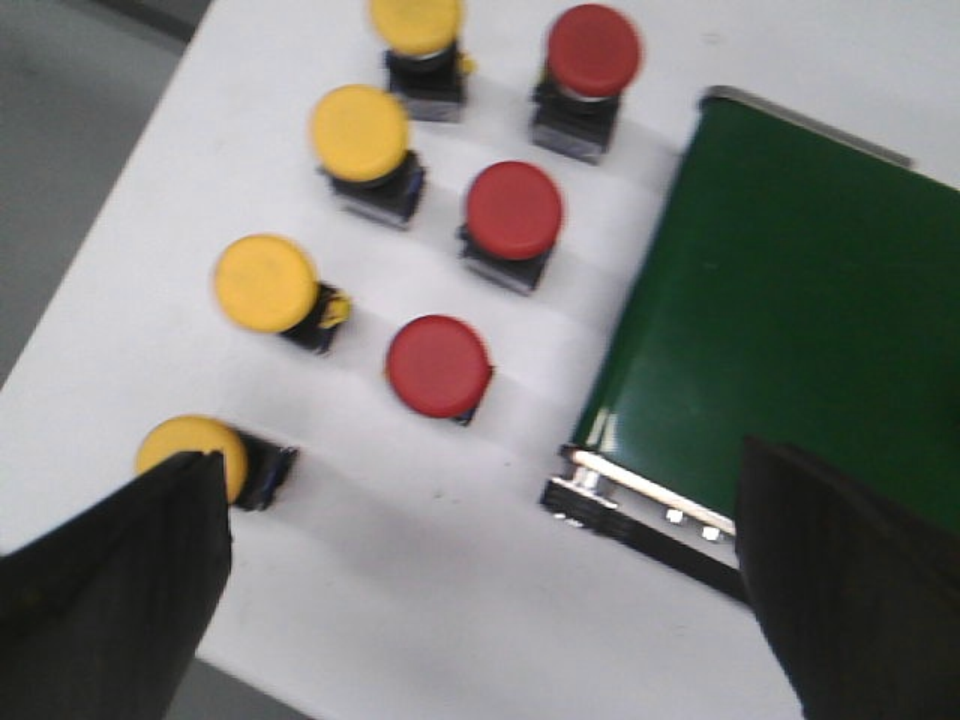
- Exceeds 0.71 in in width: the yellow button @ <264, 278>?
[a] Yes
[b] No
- a
